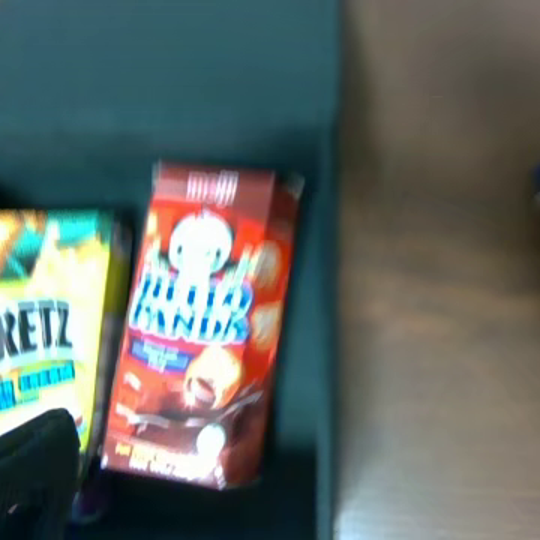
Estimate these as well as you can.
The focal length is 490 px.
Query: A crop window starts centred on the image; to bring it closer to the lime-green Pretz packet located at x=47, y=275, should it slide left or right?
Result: left
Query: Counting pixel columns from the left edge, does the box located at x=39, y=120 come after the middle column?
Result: no
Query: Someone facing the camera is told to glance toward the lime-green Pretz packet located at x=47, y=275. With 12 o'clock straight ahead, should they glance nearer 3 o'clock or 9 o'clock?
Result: 3 o'clock
